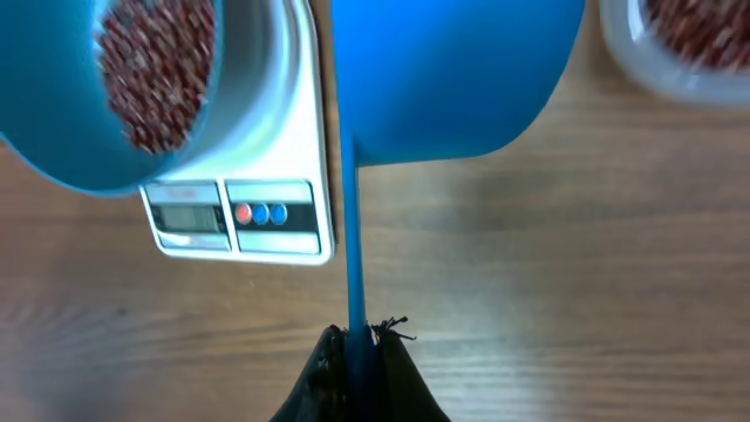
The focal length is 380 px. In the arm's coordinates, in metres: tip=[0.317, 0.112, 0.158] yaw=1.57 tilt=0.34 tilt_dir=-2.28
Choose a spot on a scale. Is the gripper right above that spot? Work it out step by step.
Scale: at (238, 209)
Where the gripper would land: (371, 348)
Gap right in the picture ≈ -0.139 m
Gap up in the picture ≈ -0.003 m
Picture right, in the arm's axes = (cos(yaw), sin(yaw)) = (cos(1.57), sin(1.57)) = (0.001, 1.000)
Picture up, in the arm's axes = (-sin(yaw), cos(yaw)) = (-1.000, 0.001)
Move = gap right × picture right + gap up × picture up = -0.139 × (0.001, 1.000) + (-0.003) × (-1.000, 0.001) = (0.003, -0.139) m
New position = tip + move = (0.317, 0.112) + (0.003, -0.139) = (0.320, -0.027) m
Distance to move = √(0.003² + (-0.139)²) = 0.139 m
Lined up (within 0.02 m)? 0.139 ≥ 0.02, so no
